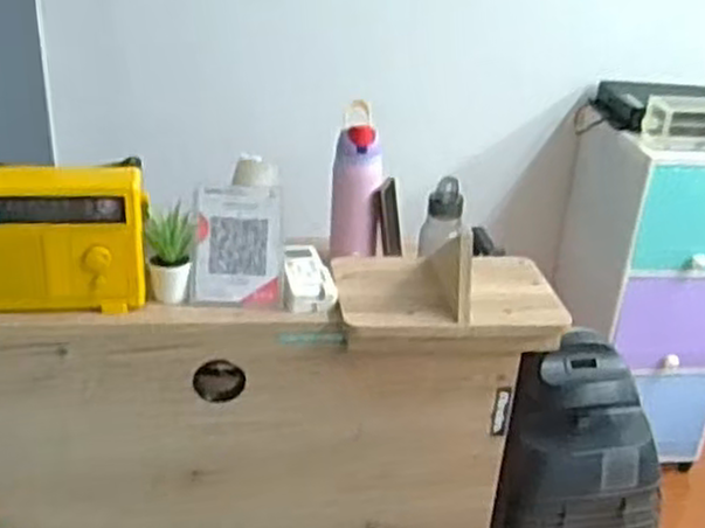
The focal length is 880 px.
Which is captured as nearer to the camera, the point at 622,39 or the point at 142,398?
the point at 142,398

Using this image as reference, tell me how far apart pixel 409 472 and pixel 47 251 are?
61.4 centimetres

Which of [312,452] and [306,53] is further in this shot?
[306,53]

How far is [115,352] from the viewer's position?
3.777 feet

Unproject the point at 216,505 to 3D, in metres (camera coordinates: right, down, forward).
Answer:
(-0.201, 0.359, 1.297)

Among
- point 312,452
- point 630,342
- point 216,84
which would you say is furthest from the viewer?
point 216,84

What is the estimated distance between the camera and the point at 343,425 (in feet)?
4.099

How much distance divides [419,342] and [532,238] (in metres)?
1.543

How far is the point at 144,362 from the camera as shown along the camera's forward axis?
1.168 meters

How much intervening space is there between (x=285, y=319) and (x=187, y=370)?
151 mm

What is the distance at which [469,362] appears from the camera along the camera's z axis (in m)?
1.222

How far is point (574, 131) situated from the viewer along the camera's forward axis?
2430 millimetres

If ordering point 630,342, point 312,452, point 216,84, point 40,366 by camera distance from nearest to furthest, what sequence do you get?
1. point 40,366
2. point 312,452
3. point 630,342
4. point 216,84

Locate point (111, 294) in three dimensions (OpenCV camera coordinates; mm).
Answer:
(-309, 41, 1130)

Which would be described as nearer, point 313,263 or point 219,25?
point 313,263

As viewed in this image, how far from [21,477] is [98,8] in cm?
156.9

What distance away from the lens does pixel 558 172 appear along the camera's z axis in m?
2.518

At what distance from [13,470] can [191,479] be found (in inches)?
9.53

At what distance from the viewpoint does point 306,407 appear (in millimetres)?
1219

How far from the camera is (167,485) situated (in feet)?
4.135

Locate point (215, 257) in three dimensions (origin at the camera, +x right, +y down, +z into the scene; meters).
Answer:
(-0.181, -0.007, 1.170)

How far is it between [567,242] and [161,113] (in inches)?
48.33

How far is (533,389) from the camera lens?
1405mm
